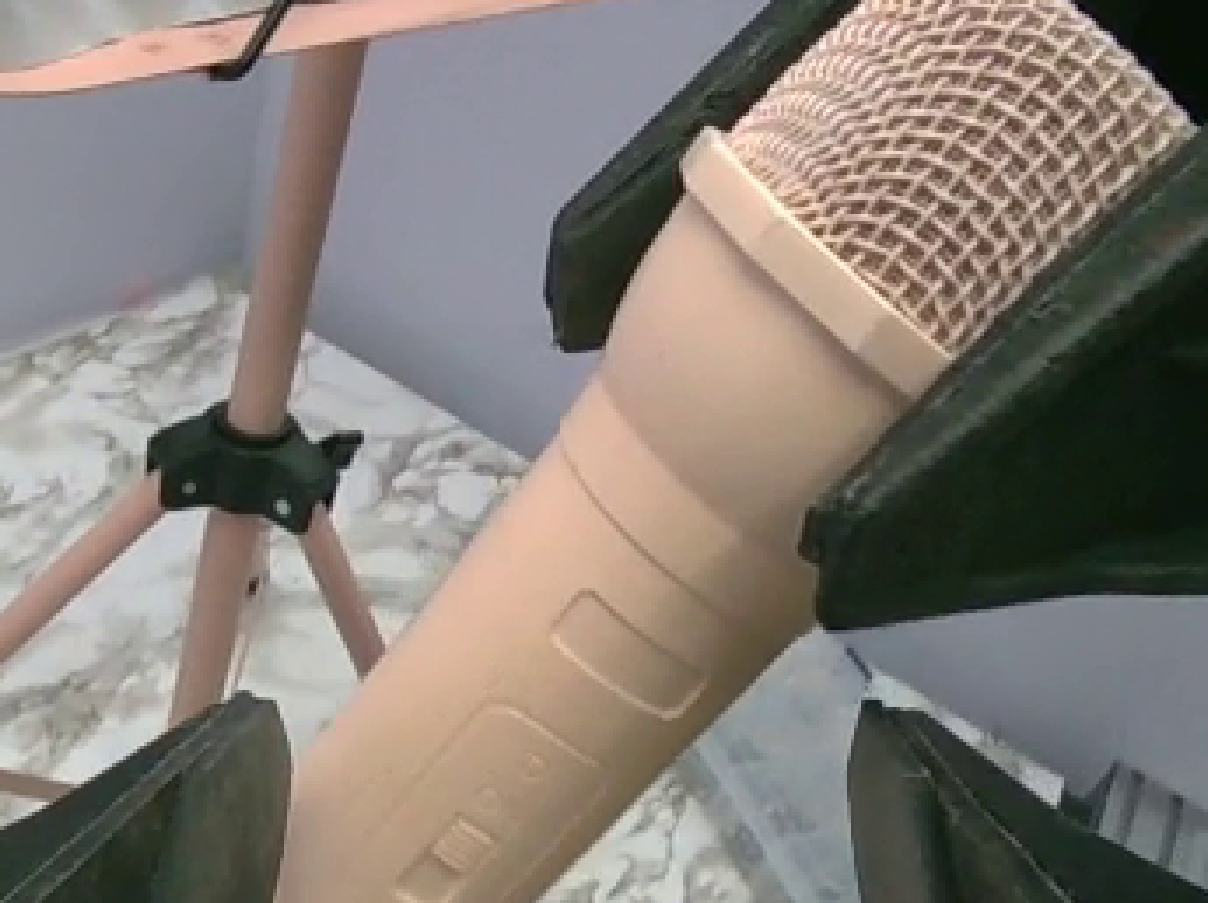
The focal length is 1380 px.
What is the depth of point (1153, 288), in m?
0.11
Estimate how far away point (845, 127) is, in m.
0.12
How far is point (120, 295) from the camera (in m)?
0.96
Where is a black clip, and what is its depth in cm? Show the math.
Pixel: (208, 463)
Edge pixels: (147, 448), (337, 483)
Apparent size = √((337 - 147)² + (483 - 448)²) = 193 px
True size ≈ 6.3 cm
Depth = focal length × true size / apparent size = 1380 × 6.3 / 193 = 45.0 cm
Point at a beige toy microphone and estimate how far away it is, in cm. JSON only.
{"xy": [954, 131], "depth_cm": 11.8}
